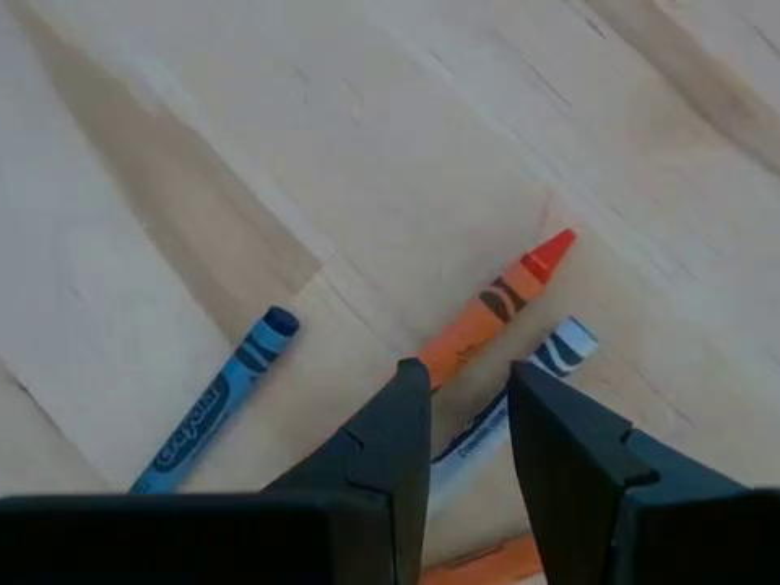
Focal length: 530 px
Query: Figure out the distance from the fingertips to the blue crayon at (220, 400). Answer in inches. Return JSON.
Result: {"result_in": 2.4}
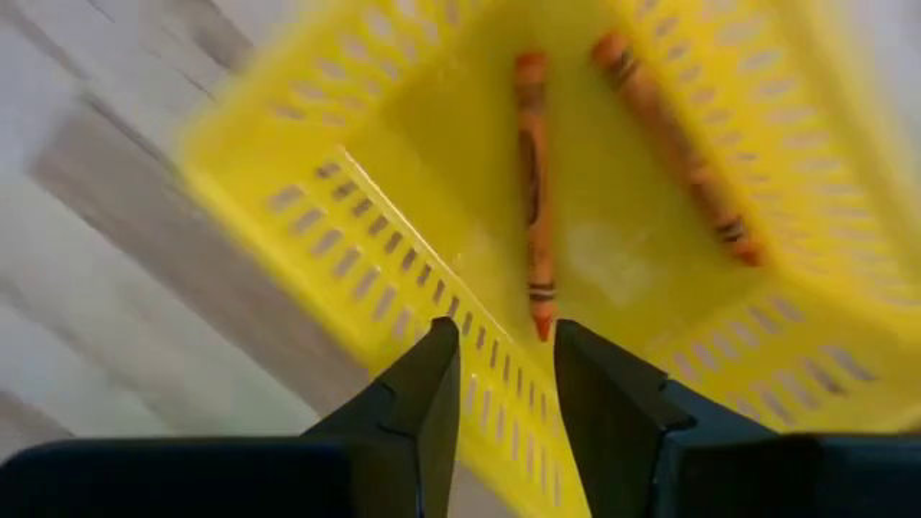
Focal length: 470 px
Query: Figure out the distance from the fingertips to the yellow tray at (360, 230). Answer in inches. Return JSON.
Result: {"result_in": 2.1}
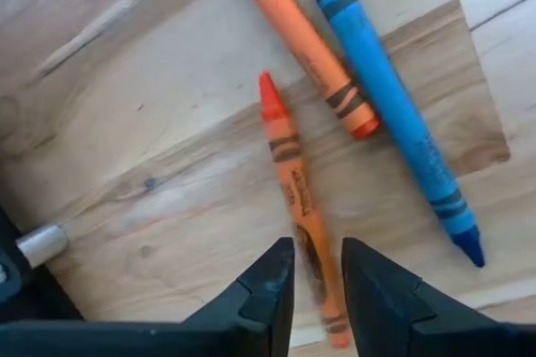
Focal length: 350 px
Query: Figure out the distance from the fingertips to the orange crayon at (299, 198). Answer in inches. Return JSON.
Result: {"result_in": 0.8}
